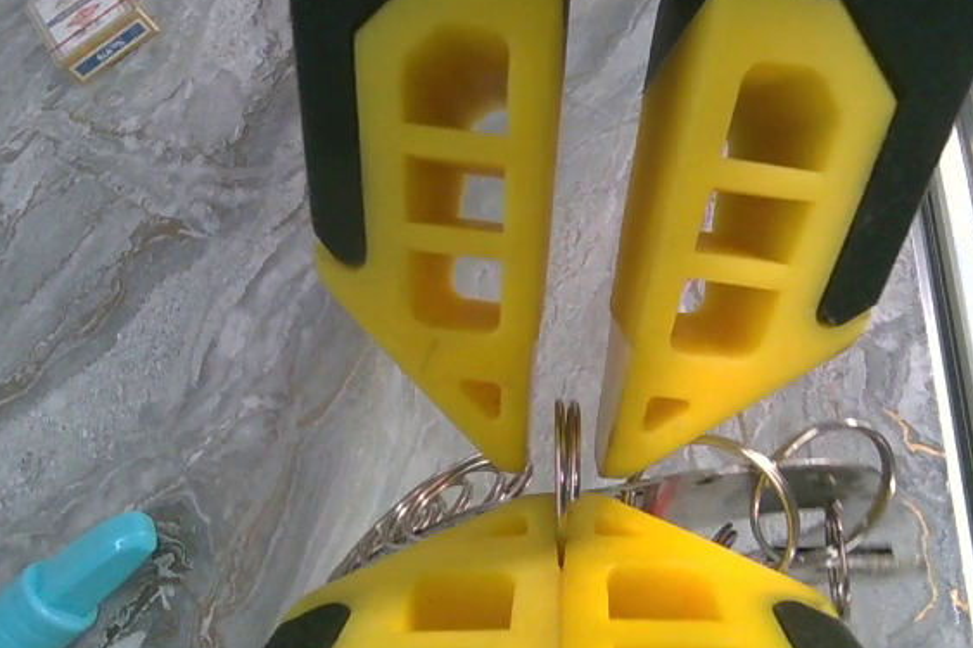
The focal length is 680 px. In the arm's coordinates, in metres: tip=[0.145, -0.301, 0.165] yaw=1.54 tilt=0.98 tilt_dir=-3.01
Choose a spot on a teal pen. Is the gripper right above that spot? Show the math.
Teal pen: at (45, 607)
Where the gripper would land: (669, 606)
Error right in the image ≈ -0.217 m
Error up in the image ≈ 0.000 m
Image right, in the arm's axes = (cos(yaw), sin(yaw)) = (cos(1.54), sin(1.54)) = (0.031, 1.000)
Image up, in the arm's axes = (-sin(yaw), cos(yaw)) = (-1.000, 0.031)
Move = error right × image right + error up × image up = -0.217 × (0.031, 1.000) + 0.000 × (-1.000, 0.031) = (-0.007, -0.217) m
New position = tip + move = (0.145, -0.301) + (-0.007, -0.217) = (0.138, -0.518) m
Distance to move = √((-0.007)² + (-0.217)²) = 0.217 m
Lined up (within 0.02 m)? 0.217 ≥ 0.02, so no
